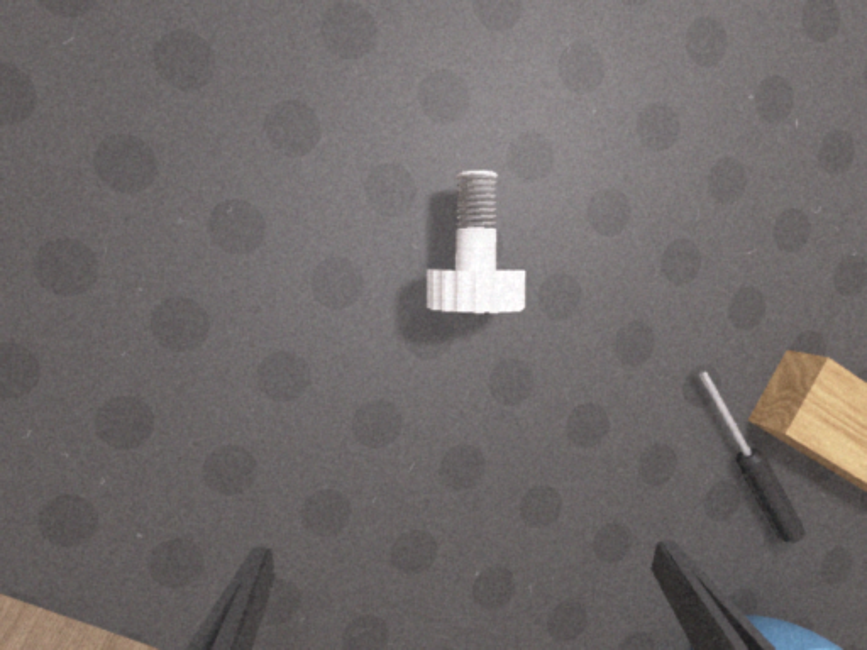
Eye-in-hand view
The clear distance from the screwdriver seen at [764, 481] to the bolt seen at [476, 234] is 5.0 in.
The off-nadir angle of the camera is 13°.
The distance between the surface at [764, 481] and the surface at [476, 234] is 9.4 in.
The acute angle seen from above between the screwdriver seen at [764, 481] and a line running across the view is 56°.
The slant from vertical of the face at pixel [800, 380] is 0°.
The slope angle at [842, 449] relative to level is 0°.
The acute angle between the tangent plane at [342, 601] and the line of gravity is 90°.
